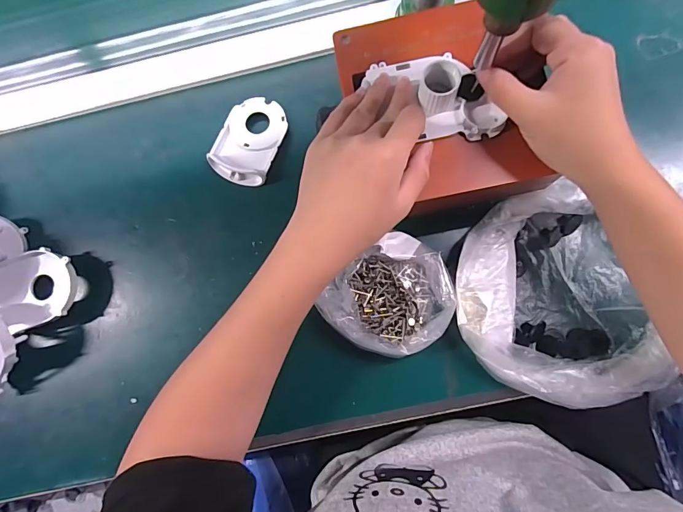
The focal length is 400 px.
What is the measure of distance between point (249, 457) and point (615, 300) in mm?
414

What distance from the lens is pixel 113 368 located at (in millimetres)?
358

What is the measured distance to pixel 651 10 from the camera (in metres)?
0.368

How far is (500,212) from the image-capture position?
32.1cm

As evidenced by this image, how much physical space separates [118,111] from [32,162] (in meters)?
0.098

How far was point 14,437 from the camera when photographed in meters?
0.354

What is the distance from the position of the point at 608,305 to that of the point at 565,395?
0.087 metres

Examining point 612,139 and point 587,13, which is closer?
point 612,139

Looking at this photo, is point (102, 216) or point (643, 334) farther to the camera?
point (102, 216)

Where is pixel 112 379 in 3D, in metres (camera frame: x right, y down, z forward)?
(-0.207, 0.111, 0.356)

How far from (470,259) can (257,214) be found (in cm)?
19.5

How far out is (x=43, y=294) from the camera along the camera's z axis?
14.40 inches

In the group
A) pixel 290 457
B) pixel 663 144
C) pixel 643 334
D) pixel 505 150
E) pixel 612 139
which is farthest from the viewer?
pixel 290 457

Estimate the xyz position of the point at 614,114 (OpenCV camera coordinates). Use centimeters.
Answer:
(16.5, -8.6, 23.9)

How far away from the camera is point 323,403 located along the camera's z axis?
336 millimetres

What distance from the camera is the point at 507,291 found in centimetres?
31.7

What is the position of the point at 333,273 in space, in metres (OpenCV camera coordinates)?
(-0.005, 0.011, 0.259)

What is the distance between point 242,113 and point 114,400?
0.943ft

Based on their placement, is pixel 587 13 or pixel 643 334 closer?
pixel 643 334

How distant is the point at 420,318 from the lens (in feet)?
1.067

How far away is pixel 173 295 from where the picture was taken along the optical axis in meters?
0.369

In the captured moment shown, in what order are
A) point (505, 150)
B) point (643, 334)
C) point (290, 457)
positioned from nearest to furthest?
point (505, 150), point (643, 334), point (290, 457)

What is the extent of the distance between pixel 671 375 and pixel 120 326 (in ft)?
1.518
